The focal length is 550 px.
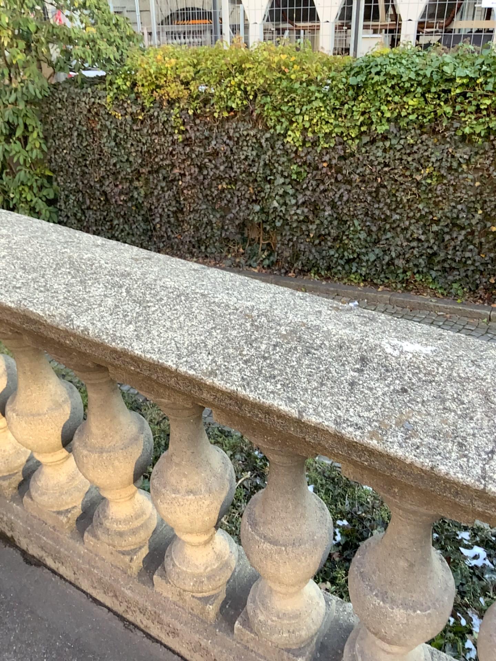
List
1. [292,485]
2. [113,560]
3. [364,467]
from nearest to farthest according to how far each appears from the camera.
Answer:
[364,467] < [292,485] < [113,560]

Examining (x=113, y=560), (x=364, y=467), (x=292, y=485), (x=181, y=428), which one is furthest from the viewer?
(x=113, y=560)

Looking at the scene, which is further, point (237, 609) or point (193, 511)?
point (237, 609)

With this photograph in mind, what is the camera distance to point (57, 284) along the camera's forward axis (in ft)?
3.55

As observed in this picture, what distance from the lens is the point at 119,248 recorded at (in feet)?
4.01

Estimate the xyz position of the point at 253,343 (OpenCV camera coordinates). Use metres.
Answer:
(0.01, 0.03, 0.89)

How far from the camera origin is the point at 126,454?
1367 mm

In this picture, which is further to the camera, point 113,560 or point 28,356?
point 113,560

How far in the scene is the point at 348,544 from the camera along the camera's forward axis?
278 cm

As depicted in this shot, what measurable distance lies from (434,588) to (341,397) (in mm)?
496

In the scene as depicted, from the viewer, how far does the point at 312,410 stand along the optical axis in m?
0.77

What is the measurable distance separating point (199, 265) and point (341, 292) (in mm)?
300

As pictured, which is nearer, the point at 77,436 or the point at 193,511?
the point at 193,511

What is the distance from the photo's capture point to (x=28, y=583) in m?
1.66

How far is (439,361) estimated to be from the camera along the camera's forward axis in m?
0.84

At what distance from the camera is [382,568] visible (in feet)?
3.34

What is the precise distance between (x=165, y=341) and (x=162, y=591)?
0.89 meters

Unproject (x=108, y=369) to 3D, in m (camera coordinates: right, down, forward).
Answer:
(-0.28, 0.09, 1.12)

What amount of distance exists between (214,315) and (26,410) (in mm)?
823

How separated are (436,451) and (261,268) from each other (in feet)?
2.05

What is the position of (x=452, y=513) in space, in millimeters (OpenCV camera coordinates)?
(299, 278, 802)

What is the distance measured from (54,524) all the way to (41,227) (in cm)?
90

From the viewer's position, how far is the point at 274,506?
3.69 ft
